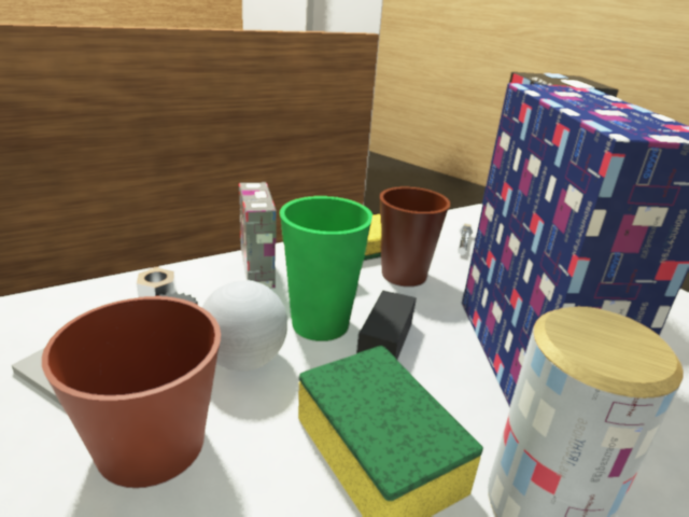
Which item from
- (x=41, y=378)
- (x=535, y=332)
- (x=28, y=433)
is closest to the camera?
(x=535, y=332)

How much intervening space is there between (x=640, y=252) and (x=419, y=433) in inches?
6.29

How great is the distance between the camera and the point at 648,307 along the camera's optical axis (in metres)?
0.304

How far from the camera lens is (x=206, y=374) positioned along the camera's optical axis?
276 mm

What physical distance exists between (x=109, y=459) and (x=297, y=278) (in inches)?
6.98

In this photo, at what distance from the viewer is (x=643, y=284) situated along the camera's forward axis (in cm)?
29.6

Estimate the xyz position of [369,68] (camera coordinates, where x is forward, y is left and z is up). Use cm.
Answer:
(94.4, -4.7, 35.0)

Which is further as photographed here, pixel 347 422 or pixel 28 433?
pixel 28 433

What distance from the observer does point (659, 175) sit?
264 millimetres

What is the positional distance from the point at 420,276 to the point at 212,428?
254mm

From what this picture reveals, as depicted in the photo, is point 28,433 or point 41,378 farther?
point 41,378

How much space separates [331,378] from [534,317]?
0.455 ft

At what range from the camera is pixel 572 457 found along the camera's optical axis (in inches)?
9.40

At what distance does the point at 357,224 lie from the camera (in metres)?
0.421

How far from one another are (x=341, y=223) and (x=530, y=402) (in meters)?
0.227

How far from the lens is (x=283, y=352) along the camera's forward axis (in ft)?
1.342

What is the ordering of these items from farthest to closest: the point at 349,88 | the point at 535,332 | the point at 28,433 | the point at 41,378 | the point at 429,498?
1. the point at 349,88
2. the point at 41,378
3. the point at 28,433
4. the point at 429,498
5. the point at 535,332

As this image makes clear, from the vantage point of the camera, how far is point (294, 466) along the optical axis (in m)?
0.314

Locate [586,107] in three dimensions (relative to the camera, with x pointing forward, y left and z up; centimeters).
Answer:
(32.6, -15.4, 9.6)

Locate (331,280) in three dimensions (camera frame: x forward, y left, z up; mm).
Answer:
(390, 10, -17)

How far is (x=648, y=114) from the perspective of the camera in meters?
0.318

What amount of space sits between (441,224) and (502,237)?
0.315 feet

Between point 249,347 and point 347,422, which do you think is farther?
point 249,347
